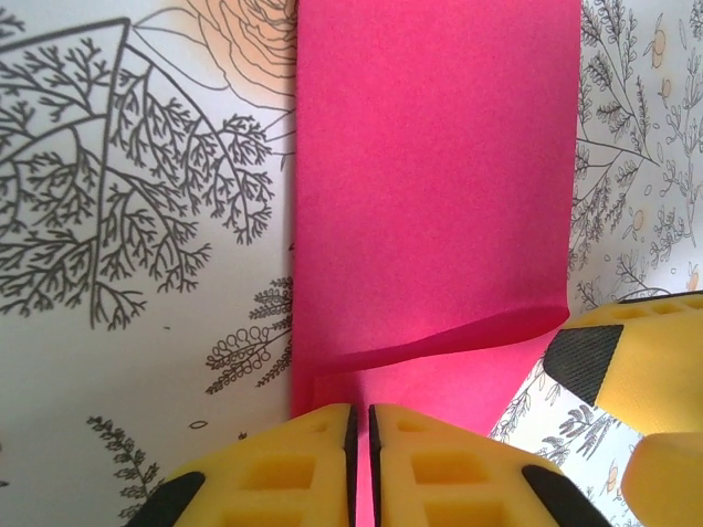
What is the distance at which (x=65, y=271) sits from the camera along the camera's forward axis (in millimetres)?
66

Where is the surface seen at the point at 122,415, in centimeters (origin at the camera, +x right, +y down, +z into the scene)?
(-4.0, 2.7, 7.5)

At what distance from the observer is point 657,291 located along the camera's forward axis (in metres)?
0.21

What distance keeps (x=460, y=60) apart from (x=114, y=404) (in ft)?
0.34

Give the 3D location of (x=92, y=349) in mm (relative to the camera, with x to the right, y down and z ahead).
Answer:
(-42, 14, 70)

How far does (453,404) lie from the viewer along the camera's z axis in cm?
12.0

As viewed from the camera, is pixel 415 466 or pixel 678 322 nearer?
pixel 415 466

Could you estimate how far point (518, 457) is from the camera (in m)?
0.07

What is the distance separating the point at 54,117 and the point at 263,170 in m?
0.03

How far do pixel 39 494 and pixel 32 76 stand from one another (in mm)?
64

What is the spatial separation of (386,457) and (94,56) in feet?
0.24

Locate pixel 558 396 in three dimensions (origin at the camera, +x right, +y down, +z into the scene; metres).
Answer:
(0.082, 0.052, 0.167)

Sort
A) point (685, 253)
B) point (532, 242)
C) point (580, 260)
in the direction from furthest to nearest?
point (685, 253) → point (580, 260) → point (532, 242)

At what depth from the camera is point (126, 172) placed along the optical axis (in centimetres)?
6.9

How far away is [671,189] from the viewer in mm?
197

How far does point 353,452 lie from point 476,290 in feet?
0.21

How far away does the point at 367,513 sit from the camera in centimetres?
10.7

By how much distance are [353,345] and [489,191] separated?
0.182 ft

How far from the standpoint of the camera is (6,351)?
6.4 cm

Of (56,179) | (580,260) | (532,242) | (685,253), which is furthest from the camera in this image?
(685,253)

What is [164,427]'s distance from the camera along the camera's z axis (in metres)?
0.08

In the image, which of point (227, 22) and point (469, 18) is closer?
point (227, 22)

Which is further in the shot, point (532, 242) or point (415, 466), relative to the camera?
point (532, 242)
